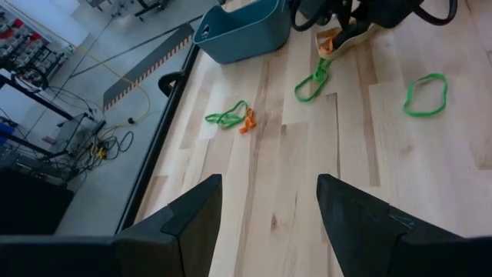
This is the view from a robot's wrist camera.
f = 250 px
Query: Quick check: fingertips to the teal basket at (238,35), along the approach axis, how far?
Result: Roughly 42 centimetres.
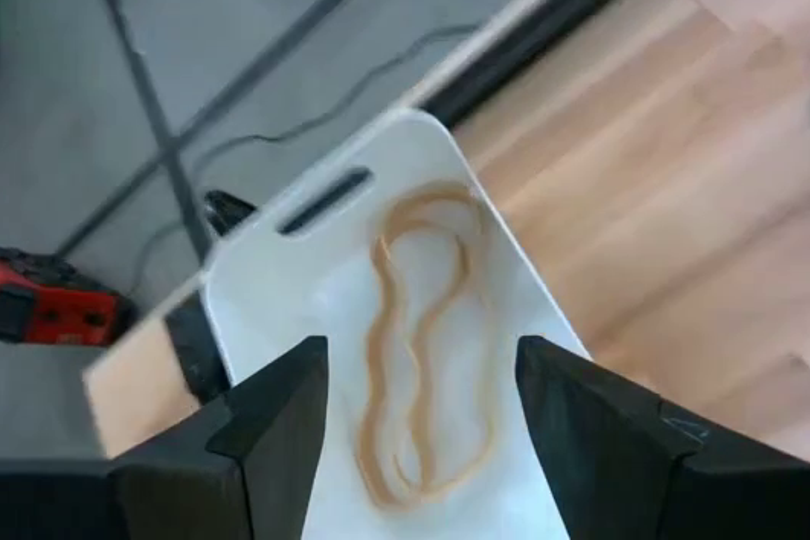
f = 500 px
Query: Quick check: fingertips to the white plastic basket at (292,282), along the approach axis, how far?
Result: Roughly 15 centimetres.
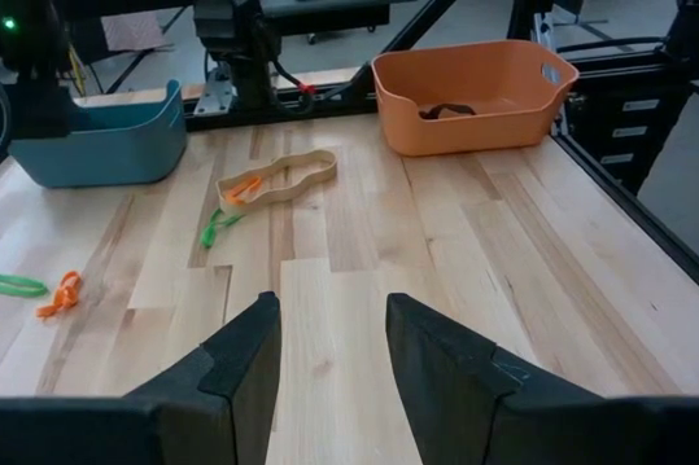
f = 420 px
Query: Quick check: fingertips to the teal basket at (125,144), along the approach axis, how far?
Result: Roughly 36 centimetres.
